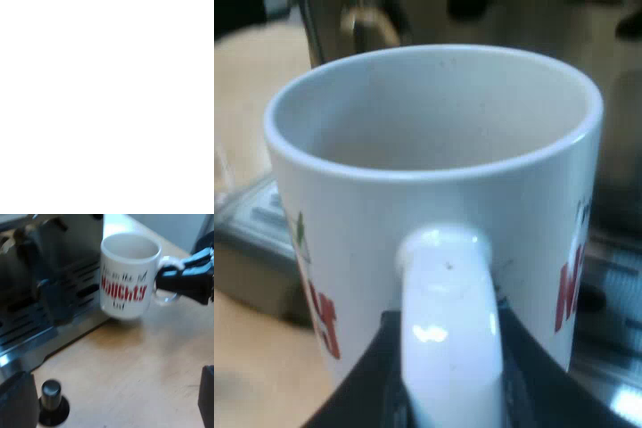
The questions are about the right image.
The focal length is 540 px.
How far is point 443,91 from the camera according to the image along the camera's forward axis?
0.580 ft

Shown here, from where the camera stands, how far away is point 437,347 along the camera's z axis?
89mm

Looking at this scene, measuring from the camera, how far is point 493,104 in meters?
0.177

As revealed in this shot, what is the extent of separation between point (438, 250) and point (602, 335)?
14.8 cm

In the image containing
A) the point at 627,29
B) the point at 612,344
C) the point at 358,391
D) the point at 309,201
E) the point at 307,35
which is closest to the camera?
the point at 358,391

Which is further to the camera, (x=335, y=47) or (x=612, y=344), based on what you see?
(x=335, y=47)

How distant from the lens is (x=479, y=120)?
18.1cm

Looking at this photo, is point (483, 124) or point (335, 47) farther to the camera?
point (335, 47)

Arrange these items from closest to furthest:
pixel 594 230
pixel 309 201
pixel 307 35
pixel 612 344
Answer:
pixel 309 201 < pixel 612 344 < pixel 594 230 < pixel 307 35

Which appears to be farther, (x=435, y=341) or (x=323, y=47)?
(x=323, y=47)

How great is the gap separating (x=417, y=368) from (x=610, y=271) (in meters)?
0.196

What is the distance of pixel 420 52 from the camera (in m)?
0.170

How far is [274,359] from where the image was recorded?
30.7 cm

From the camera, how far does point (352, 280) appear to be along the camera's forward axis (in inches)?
5.24

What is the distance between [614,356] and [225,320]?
0.747 ft

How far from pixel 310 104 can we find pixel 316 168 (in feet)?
0.158

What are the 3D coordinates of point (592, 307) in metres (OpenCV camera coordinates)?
(0.074, 0.043, 0.245)

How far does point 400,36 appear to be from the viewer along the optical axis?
0.897ft

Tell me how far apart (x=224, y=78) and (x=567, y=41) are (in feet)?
1.545

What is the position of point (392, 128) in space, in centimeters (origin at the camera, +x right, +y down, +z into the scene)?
(-1.2, -2.8, 18.2)

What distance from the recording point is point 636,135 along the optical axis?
279 mm

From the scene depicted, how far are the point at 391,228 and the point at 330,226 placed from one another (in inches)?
0.61

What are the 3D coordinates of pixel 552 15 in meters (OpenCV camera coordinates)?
(0.059, -0.093, 0.258)
